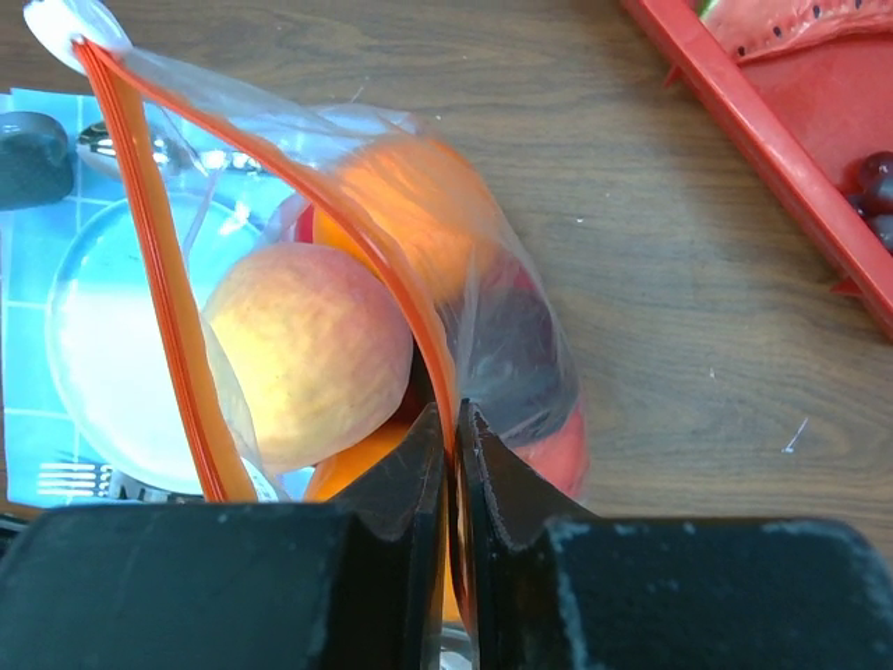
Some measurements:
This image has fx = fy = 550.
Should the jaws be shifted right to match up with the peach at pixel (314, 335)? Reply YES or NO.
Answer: NO
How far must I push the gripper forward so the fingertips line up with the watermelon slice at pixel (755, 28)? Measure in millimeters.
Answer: 217 millimeters
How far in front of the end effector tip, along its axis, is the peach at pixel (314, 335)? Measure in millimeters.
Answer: 28 millimeters
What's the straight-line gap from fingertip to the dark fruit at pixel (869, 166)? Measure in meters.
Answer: 0.269 meters
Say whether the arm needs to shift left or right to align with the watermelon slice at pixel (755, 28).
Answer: right
